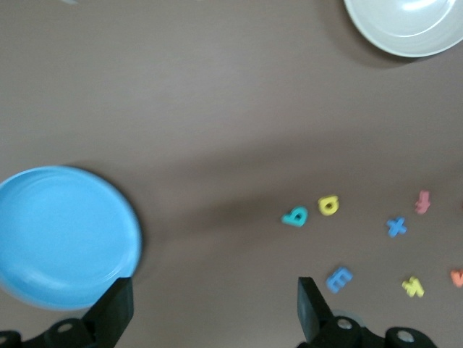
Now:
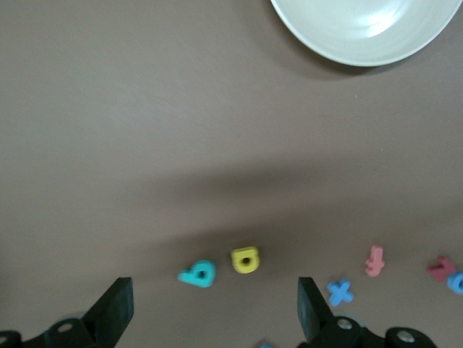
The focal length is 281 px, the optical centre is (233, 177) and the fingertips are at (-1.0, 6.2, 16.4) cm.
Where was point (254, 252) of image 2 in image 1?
[335, 198]
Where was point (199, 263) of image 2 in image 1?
[296, 208]
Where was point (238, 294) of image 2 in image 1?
[323, 231]
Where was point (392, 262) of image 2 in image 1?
[436, 202]
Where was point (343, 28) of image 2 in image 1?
[397, 27]
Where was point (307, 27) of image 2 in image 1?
[370, 26]
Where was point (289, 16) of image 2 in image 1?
[359, 19]
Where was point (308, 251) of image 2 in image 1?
[373, 196]
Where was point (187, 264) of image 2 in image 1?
[288, 210]
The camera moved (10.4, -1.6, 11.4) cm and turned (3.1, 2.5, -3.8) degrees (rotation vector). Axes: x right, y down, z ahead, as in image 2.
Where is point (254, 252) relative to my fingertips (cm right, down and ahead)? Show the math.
Same point in image 1: (335, 198)
Lens distortion: small
Without the rotation = (335, 198) rotated by (-3.1, -2.5, 3.8) degrees = (320, 219)
Parallax in x = 320 - 254 = 66 px
Pixels from centre = 320 - 233 = 87 px
Depth = (focal length * move right - pixels from centre * move ahead) / parallax = (281 * 10.4 - 87 * 11.4) / 66 = (2922.4 - 991.8) / 66 = 1930.6 / 66 = 29.3 cm
Right of the camera = (x - centre x) * depth / focal length = (254 - 233) * 29.3 / 281 = 2.2 cm
Down from the camera = (y - centre y) * depth / focal length = (252 - 177) * 29.3 / 281 = 7.8 cm
From the fingertips = (right, down, depth) - fingertips = (2.2, 7.8, 29.3) - (-1.0, 6.2, 16.4) = (3.2, 1.6, 12.9) cm
If I closed now, would that point be between the fingertips? no
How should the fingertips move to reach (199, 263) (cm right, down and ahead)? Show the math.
Same point in image 1: (296, 208)
Lens distortion: small
Without the rotation = (296, 208) rotated by (-3.1, -2.5, 3.8) degrees = (281, 227)
Parallax in x = 281 - 199 = 82 px
Pixels from centre = 281 - 233 = 48 px
Depth = (focal length * move right - pixels from centre * move ahead) / parallax = (281 * 10.4 - 48 * 11.4) / 82 = (2922.4 - 547.2) / 82 = 2375.2 / 82 = 29.0 cm
Right of the camera = (x - centre x) * depth / focal length = (199 - 233) * 29.0 / 281 = -3.5 cm
Down from the camera = (y - centre y) * depth / focal length = (263 - 177) * 29.0 / 281 = 8.9 cm
From the fingertips = (right, down, depth) - fingertips = (-3.5, 8.9, 29.0) - (-1.0, 6.2, 16.4) = (-2.5, 2.7, 12.6) cm
If I closed now, would that point be between the fingertips? no
